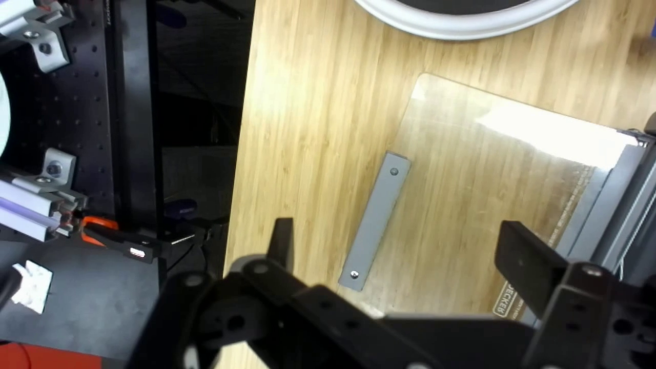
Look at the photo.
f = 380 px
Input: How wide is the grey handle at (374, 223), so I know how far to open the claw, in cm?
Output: 2.2
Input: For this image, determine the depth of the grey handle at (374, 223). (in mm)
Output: 332
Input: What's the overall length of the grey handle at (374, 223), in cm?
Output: 12.9
